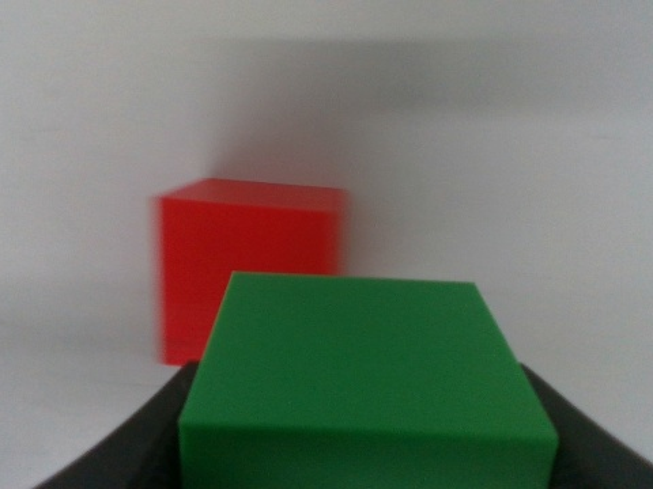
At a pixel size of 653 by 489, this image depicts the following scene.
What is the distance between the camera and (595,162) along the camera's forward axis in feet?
0.675

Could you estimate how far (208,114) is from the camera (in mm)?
210

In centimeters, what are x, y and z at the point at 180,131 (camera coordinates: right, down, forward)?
(-5.1, -3.9, 21.2)

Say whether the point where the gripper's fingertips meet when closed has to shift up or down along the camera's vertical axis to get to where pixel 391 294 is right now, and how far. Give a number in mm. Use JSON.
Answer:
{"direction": "up", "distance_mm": 22}

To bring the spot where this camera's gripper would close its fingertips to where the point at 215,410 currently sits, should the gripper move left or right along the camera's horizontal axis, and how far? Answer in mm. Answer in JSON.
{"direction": "left", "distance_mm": 19}

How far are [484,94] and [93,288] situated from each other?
6.09 inches

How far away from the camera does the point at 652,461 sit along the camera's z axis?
0.731ft

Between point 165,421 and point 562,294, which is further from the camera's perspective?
point 562,294

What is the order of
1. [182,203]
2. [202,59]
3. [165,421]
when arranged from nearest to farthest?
1. [165,421]
2. [182,203]
3. [202,59]

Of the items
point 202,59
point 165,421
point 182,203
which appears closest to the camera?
point 165,421

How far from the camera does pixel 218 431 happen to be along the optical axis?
0.272 feet

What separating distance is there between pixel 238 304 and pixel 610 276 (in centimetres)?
14.8

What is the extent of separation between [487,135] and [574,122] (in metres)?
0.028

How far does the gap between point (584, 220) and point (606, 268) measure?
1.8 centimetres

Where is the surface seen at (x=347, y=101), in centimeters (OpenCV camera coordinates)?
(0.7, -4.8, 20.7)

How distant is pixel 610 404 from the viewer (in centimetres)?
22.0

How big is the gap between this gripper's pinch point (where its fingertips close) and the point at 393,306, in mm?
23

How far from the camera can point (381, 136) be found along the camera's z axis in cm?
20.8

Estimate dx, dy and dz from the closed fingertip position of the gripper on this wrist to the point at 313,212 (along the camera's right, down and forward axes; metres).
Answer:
(-0.007, -0.042, 0.052)

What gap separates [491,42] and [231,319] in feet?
0.459

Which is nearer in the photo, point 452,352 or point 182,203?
point 452,352

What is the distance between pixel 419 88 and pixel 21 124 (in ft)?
0.458

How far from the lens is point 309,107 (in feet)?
0.682

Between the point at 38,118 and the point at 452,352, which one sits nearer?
the point at 452,352

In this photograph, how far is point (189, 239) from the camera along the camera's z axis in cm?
17.3

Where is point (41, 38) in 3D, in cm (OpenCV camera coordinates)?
(-9.8, -7.1, 21.0)

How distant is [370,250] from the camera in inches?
8.49
